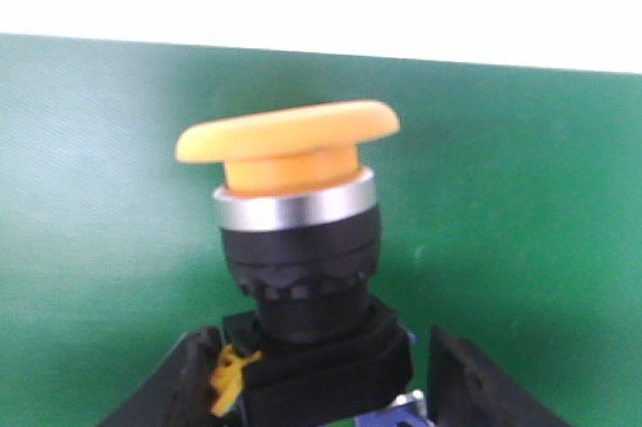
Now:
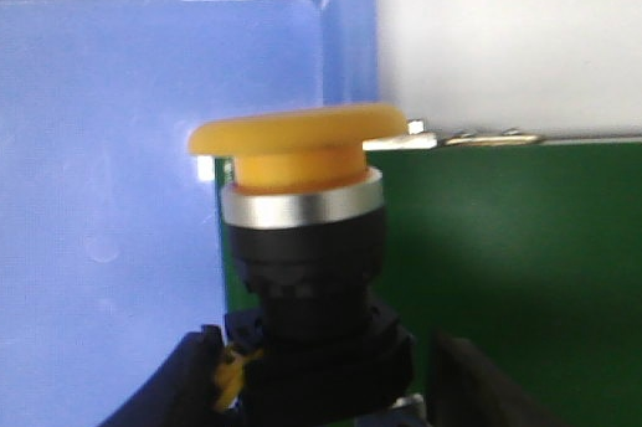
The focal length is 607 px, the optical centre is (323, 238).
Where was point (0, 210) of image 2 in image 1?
out of view
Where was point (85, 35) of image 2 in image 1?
out of view
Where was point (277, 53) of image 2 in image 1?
out of view
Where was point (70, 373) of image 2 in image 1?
out of view
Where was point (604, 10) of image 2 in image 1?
out of view
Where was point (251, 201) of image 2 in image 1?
moved
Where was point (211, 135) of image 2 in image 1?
moved
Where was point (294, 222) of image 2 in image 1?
moved
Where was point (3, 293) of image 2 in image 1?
out of view
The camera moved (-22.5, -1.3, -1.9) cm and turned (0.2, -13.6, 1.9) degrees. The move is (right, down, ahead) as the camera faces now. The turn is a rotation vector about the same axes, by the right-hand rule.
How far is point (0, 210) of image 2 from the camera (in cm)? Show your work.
Match in image 1: out of view, so can't triangulate
Depth ≈ 29.1 cm
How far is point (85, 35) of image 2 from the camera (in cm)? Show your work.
Match in image 1: out of view, so can't triangulate
Depth ≈ 27.2 cm
